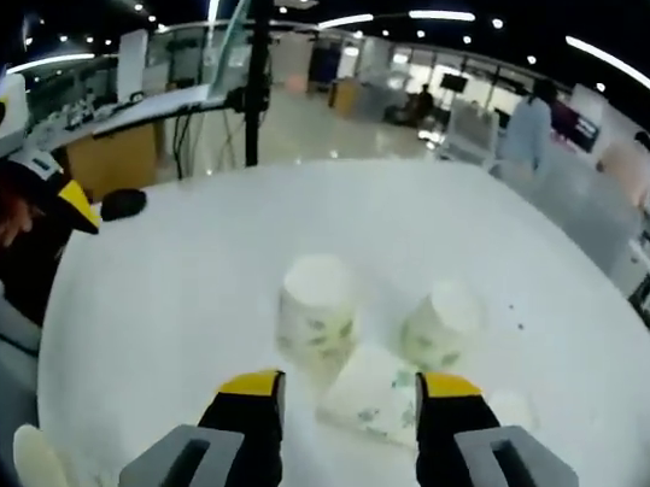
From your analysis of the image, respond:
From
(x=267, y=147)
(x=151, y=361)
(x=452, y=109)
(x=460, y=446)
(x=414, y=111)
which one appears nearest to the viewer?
(x=460, y=446)

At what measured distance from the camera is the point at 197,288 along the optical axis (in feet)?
0.816

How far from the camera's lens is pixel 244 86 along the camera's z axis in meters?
0.491

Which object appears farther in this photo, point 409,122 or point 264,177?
point 409,122

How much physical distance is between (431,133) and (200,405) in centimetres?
522.6

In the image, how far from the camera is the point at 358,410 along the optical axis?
0.436ft

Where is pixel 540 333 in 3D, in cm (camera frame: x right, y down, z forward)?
(29.9, 12.1, 24.6)

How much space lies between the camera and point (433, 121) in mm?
4292

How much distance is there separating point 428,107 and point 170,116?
16.741 feet

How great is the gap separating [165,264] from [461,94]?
4.772 metres

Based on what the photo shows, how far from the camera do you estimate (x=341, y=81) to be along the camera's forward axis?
161.18 inches

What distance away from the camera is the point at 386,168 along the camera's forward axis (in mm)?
596

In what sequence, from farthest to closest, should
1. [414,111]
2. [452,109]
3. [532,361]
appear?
[414,111] > [452,109] > [532,361]

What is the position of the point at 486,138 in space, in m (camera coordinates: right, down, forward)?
(1.109, -0.771, 1.432)

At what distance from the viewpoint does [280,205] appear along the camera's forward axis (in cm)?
39.5

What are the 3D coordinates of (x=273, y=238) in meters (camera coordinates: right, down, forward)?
(-0.067, -0.007, 0.329)

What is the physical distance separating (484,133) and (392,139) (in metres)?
2.666

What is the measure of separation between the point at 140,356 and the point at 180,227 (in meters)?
0.198

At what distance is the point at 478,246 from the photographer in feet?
1.266

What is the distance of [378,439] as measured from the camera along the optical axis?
0.503 ft

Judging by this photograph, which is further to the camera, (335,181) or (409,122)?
(409,122)

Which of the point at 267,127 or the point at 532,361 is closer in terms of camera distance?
the point at 532,361

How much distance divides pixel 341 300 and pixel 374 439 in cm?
11.7
